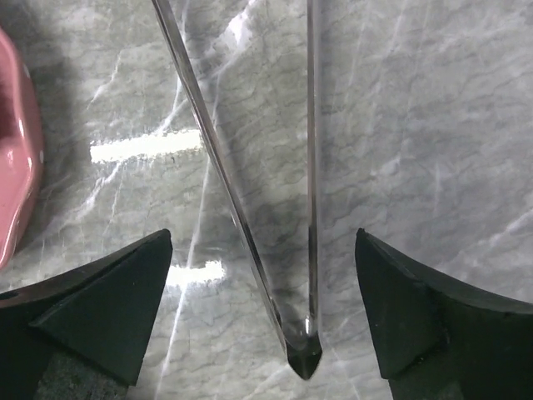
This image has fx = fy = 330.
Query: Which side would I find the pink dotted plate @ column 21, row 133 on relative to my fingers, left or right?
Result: Left.
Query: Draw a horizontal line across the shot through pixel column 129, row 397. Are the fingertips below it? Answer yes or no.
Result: No.
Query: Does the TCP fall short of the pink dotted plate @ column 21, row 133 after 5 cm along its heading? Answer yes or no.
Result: No.
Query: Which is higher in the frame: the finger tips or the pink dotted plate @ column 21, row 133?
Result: The pink dotted plate @ column 21, row 133.
